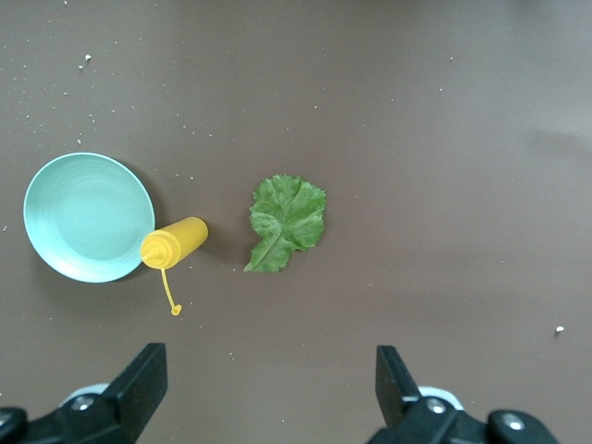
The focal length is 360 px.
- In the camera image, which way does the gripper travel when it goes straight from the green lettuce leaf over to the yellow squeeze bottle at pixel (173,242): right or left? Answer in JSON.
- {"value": "left"}
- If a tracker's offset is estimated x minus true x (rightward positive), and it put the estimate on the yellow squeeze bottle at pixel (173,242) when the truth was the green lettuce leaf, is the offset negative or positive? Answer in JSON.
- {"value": "negative"}
